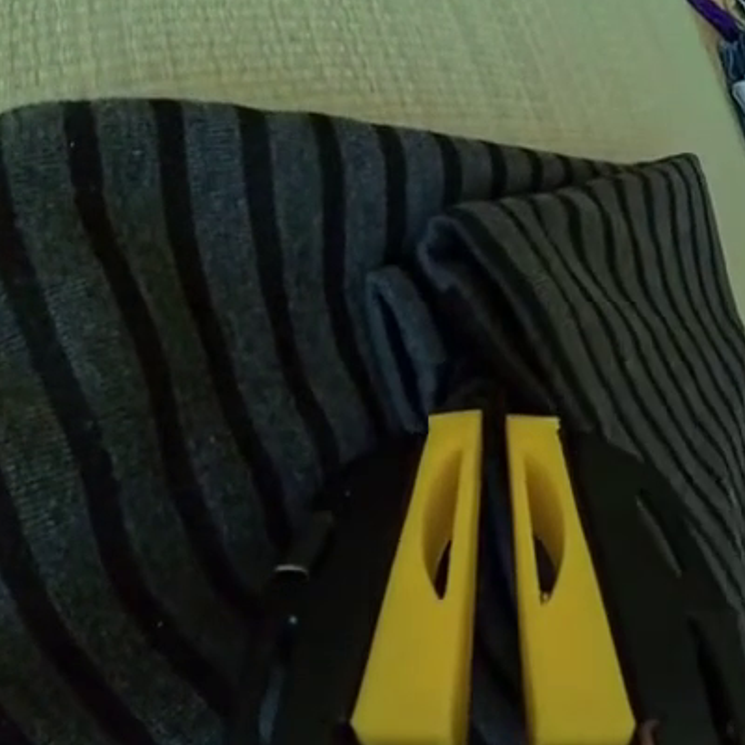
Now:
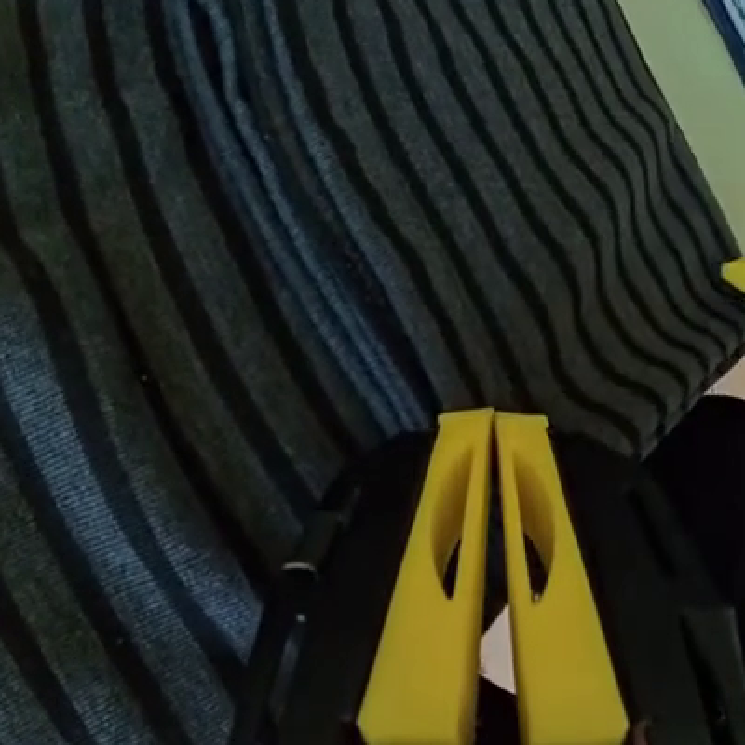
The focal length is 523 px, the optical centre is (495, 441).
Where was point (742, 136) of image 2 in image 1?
out of view
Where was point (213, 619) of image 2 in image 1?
out of view
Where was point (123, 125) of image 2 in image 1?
[325, 437]
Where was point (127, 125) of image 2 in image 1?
[329, 437]
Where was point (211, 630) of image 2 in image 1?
out of view
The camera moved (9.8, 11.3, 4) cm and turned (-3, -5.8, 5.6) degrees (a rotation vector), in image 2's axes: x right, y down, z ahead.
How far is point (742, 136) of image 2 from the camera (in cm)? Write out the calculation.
Match in image 1: out of view, so can't triangulate
Depth by eye ≈ 52.5 cm
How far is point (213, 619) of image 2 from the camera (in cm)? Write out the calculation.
Match in image 1: out of view, so can't triangulate
Depth by eye ≈ 14.8 cm
